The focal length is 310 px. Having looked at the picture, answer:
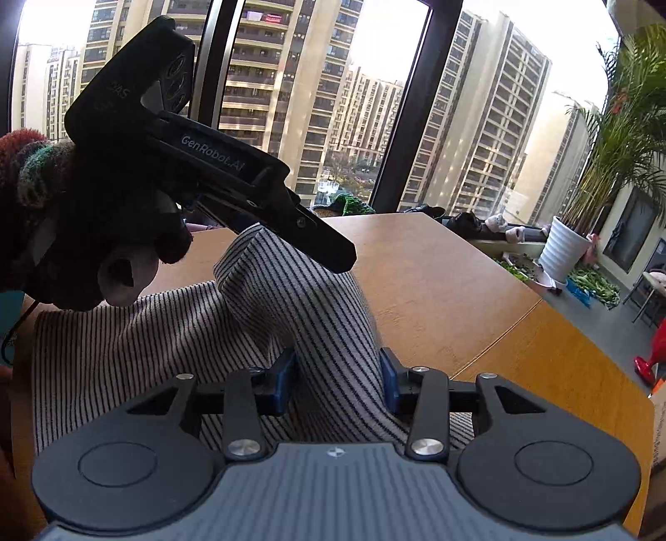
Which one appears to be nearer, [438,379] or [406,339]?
[438,379]

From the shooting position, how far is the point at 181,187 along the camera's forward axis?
0.419ft

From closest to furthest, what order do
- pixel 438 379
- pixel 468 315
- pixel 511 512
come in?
pixel 511 512
pixel 438 379
pixel 468 315

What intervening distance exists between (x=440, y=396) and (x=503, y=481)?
1.41 inches

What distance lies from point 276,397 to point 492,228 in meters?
1.721

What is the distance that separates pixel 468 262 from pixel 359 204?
2.227 ft

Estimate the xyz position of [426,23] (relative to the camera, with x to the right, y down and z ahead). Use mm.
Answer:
(317, -914, 770)

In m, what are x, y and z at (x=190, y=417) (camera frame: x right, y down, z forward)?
(-0.038, 0.036, 0.070)

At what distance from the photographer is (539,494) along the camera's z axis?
0.036 meters

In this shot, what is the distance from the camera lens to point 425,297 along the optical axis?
12.80 inches

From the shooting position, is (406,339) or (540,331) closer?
(406,339)

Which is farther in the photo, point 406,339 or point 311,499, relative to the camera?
point 406,339

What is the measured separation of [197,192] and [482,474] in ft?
0.482

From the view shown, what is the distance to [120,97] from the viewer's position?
10.2 centimetres

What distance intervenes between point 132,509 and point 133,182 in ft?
0.448

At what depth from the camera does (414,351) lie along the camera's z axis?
9.95 inches

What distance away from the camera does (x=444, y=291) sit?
0.346m

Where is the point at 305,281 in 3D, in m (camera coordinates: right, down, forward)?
(-0.015, -0.001, 0.153)

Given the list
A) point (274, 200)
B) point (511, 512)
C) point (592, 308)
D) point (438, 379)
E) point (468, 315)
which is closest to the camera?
point (511, 512)

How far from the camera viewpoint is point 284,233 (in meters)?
0.136

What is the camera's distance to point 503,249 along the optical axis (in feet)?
5.222

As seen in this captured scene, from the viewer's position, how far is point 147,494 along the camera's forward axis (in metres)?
0.037

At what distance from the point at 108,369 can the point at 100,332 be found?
0.032 meters
